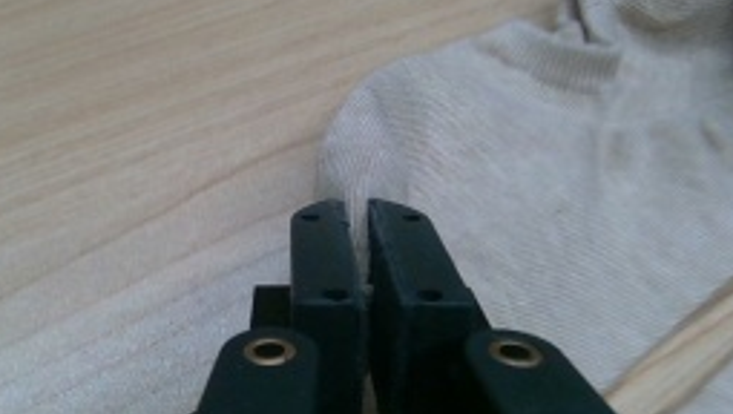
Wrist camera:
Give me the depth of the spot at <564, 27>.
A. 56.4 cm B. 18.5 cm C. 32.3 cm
B
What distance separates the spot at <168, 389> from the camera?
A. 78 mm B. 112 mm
B
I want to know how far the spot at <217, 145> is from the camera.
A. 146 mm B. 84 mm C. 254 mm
A
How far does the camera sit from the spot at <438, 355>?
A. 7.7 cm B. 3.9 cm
A
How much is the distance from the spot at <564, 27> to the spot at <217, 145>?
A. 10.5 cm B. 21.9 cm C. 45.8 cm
A
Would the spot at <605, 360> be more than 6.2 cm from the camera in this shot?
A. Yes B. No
A
